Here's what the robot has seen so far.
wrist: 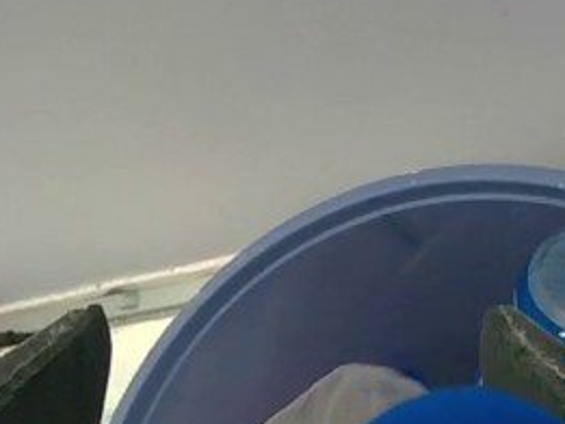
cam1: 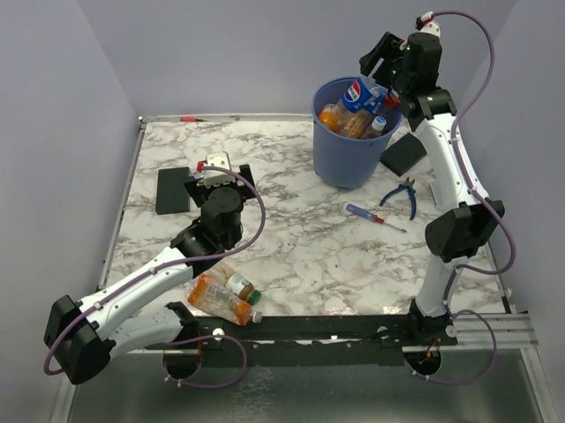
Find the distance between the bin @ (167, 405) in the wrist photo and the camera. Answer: 30.2 centimetres
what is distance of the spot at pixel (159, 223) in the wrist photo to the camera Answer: 63.7 centimetres
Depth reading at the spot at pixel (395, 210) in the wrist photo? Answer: 28.1 centimetres
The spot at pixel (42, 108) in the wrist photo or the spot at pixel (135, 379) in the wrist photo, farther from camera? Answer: the spot at pixel (42, 108) in the wrist photo
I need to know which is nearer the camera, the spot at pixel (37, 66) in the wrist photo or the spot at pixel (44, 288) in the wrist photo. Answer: the spot at pixel (37, 66) in the wrist photo
